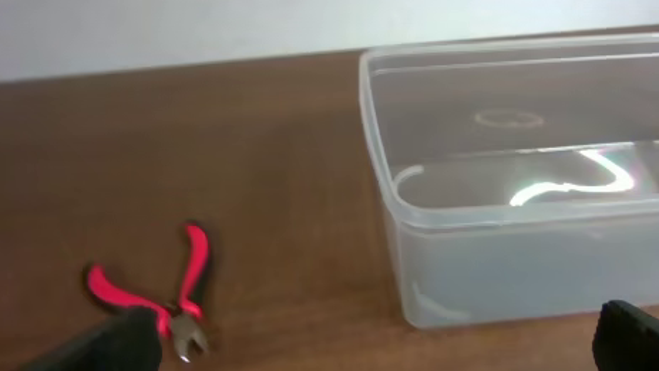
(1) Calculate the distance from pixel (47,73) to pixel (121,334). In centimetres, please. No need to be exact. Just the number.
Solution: 60
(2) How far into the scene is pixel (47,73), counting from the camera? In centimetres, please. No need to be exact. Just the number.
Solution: 58
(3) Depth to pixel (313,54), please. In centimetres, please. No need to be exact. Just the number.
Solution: 59
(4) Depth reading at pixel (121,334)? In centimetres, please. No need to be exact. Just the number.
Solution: 9
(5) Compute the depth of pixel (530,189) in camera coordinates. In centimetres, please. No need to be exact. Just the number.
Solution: 35
